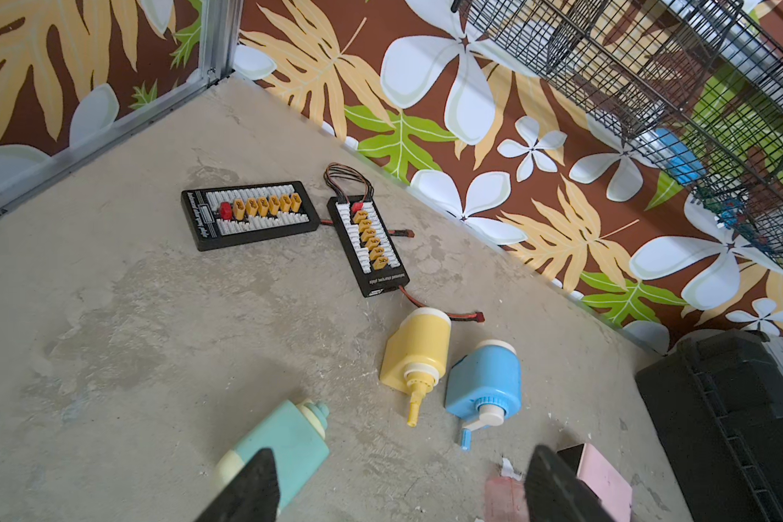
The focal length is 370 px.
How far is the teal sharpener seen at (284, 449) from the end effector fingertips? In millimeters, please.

208

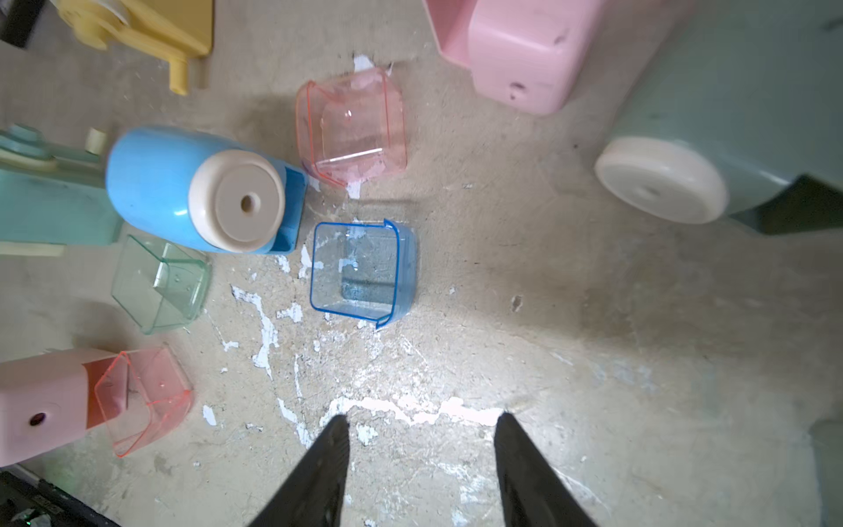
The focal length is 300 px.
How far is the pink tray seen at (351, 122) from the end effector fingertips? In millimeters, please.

181

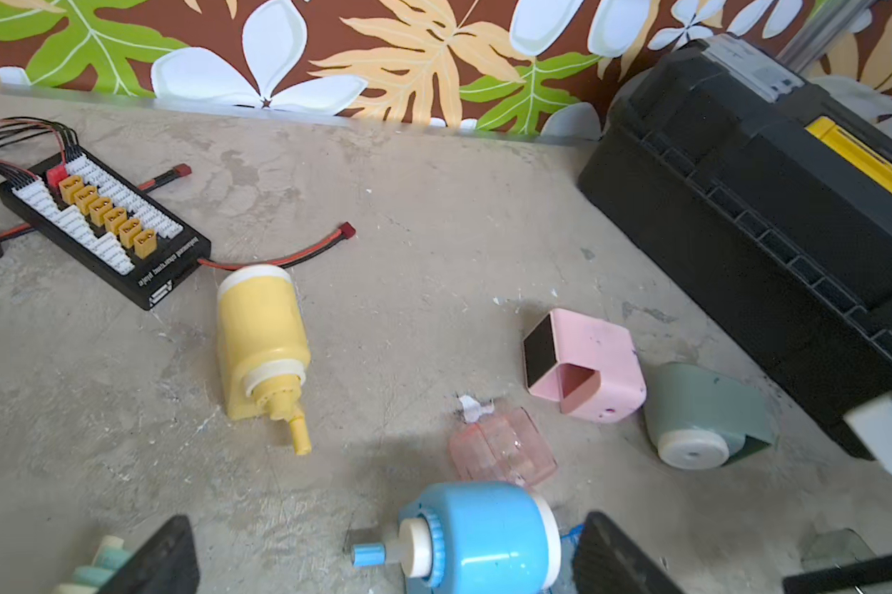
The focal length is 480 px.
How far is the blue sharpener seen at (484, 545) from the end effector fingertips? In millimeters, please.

170

